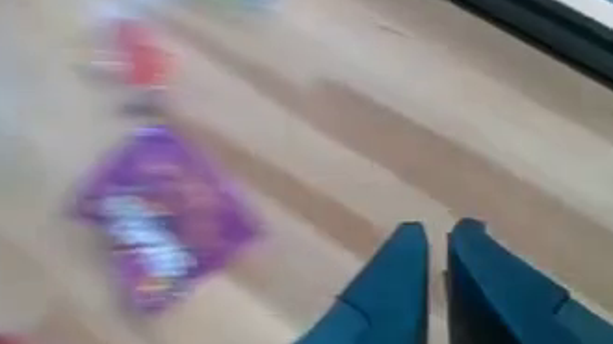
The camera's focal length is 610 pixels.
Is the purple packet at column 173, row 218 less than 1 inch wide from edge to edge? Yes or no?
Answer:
No.
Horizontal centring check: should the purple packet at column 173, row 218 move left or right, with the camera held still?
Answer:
right
